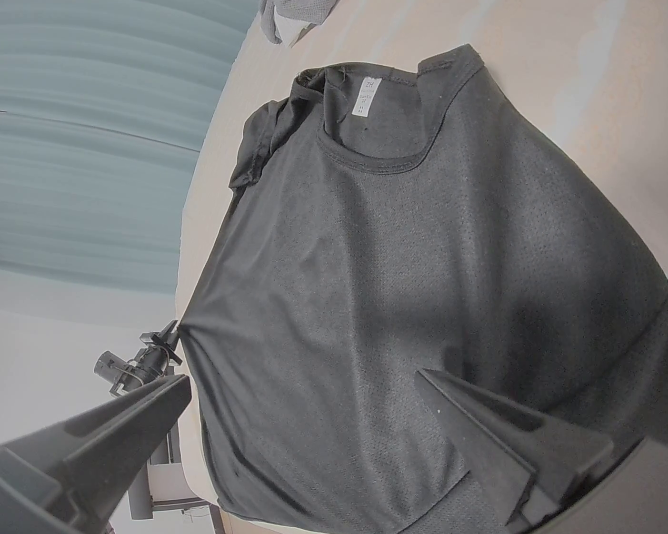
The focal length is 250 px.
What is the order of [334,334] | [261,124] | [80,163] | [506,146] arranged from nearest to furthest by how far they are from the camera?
[506,146]
[334,334]
[261,124]
[80,163]

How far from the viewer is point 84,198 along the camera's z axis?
1.20m

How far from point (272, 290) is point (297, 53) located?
1.073 feet

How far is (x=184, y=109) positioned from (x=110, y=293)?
1.86 meters

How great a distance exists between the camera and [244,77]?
53.8 cm

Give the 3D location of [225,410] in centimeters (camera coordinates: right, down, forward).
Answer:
(-14.0, 19.7, 28.8)

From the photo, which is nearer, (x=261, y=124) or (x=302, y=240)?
(x=302, y=240)

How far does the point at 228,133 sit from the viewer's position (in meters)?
0.55

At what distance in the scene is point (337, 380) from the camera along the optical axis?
0.16 m

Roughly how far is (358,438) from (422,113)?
0.633ft

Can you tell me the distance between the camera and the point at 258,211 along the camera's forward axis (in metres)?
0.30

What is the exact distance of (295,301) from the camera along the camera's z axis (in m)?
0.20

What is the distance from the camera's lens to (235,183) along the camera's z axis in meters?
0.34

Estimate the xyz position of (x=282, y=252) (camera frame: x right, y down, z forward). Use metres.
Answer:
(-0.048, -0.013, 0.230)

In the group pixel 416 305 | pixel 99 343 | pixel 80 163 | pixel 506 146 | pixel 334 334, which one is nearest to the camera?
pixel 506 146

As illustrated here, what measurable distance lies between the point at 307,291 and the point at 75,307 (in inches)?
102.60

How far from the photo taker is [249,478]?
0.697 ft

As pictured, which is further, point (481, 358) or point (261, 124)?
point (261, 124)

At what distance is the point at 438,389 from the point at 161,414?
9.6 cm

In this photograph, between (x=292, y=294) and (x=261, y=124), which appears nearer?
(x=292, y=294)

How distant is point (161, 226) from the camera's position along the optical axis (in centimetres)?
168.7

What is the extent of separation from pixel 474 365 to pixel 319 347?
0.11 metres

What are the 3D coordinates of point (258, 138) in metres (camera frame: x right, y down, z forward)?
(-0.097, -0.173, 0.294)
